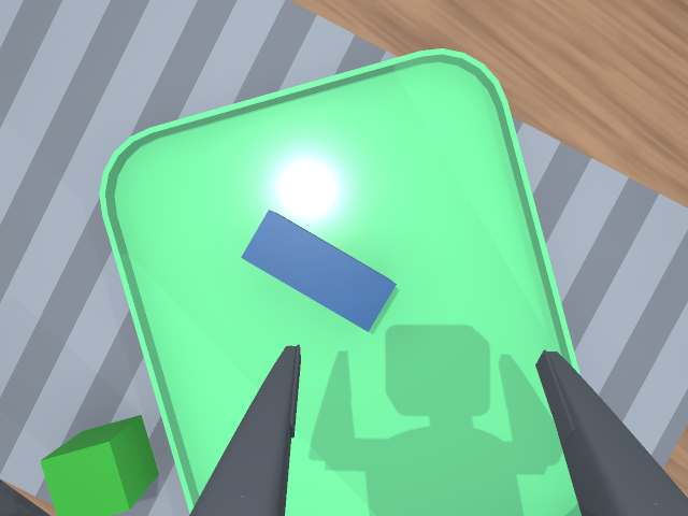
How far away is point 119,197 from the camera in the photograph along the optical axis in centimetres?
25.5

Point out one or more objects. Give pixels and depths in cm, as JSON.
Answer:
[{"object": "tray", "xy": [400, 210], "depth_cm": 25.5}, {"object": "block", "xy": [318, 270], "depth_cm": 22.4}]

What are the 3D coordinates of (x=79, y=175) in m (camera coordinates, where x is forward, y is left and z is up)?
(0.258, 0.148, 0.046)

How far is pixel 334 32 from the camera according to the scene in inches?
10.04

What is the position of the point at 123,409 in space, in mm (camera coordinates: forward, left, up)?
(262, 125, -86)

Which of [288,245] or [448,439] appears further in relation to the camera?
[448,439]

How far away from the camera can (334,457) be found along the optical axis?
10.20 inches

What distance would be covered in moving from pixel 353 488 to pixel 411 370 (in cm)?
7.5

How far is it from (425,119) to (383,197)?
0.158ft

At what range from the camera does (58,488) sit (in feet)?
0.745

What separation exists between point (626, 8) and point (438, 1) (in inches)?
4.08

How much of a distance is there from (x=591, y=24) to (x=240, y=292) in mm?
245

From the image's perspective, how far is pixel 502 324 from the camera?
0.256 meters

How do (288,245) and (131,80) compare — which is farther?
(131,80)

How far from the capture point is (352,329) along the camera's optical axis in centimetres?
25.7

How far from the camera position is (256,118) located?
253 mm

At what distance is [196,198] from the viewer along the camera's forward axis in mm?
255
